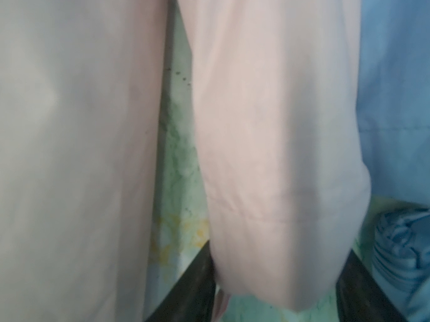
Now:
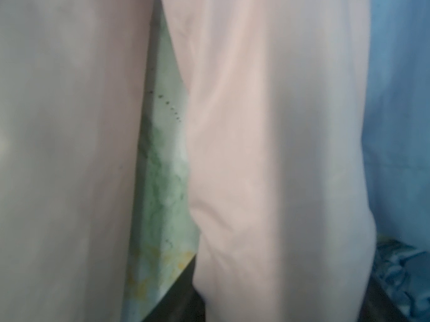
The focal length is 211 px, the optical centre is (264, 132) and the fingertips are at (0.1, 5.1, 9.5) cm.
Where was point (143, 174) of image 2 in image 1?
[163, 146]
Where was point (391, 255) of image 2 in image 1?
[397, 219]
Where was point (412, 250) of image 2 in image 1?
[418, 213]
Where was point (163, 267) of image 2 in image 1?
[183, 234]
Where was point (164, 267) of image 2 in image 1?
[184, 234]
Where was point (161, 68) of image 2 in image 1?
[177, 46]
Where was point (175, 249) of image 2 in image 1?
[194, 217]
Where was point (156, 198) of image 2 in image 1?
[176, 169]
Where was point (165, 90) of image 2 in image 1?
[182, 67]
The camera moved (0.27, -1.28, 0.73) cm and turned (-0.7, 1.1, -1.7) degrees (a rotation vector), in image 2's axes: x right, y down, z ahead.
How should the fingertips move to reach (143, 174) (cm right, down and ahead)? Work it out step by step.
Match in image 1: (163, 146)
Lens distortion: small
With the camera's turn undone = (163, 146) rotated by (0.7, -1.1, 1.7) degrees = (158, 140)
Parallax in y = 140 - 174 = -34 px
Pixels from centre = 140 - 132 = 8 px
Depth = (focal length · move down - pixels from centre · move ahead) / parallax = (211 · (-1.28) - 8 · 0.73) / (-34) = (-270.08 - 5.84) / (-34) = -275.92 / (-34) = 8.1 cm
Right of the camera = (x - centre x) · depth / focal length = (143 - 264) · 8.1 / 211 = -4.6 cm
Down from the camera = (y - centre y) · depth / focal length = (174 - 132) · 8.1 / 211 = 1.6 cm
Offset = (right, down, depth) - fingertips = (-4.6, 1.6, 8.1) - (0.1, 5.1, 9.5) = (-4.7, -3.5, -1.4) cm
Would the fingertips close on that exact spot? no
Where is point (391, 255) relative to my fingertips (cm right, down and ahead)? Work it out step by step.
Match in image 1: (397, 219)
Lens distortion: small
With the camera's turn undone = (397, 219) rotated by (0.7, -1.1, 1.7) degrees = (388, 219)
Parallax in y = 219 - 255 = -36 px
Pixels from centre = 219 - 132 = 87 px
Depth = (focal length · move down - pixels from centre · move ahead) / parallax = (211 · (-1.28) - 87 · 0.73) / (-36) = (-270.08 - 63.51) / (-36) = -333.59 / (-36) = 9.3 cm
Right of the camera ≈ 5.6 cm
Down from the camera ≈ 5.1 cm
Offset = (right, down, depth) - fingertips = (5.6, 5.1, 9.3) - (0.1, 5.1, 9.5) = (5.5, 0.0, -0.2) cm
Would the fingertips close on that exact spot? no
